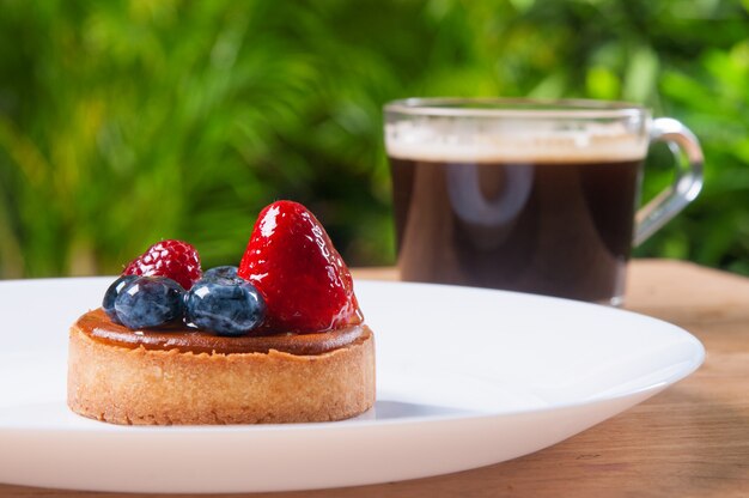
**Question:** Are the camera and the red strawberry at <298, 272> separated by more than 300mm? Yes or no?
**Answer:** Yes.

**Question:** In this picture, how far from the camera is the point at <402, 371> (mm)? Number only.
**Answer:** 493

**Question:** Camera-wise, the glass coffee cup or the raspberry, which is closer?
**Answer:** raspberry

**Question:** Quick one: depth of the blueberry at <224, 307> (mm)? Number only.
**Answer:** 424

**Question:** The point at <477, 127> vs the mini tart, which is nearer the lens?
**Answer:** mini tart

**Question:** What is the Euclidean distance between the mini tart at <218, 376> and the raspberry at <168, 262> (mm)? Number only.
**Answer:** 40

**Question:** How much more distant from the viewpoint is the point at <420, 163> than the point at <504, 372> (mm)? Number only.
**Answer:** 108

